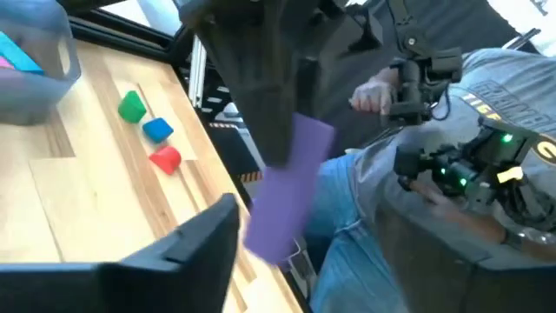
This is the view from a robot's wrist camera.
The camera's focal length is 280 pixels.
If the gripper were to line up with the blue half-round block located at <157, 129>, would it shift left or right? Aligning the TCP with the blue half-round block located at <157, 129> requires a shift to the left.
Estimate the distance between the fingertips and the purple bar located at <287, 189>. The gap between the jaw tips and the purple bar located at <287, 189> is about 2.4 cm.
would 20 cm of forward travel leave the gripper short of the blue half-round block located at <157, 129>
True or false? true
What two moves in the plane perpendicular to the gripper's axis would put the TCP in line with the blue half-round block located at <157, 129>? To center the blue half-round block located at <157, 129> on the tool axis, the gripper moves 19.2 cm left and 4.5 cm down.
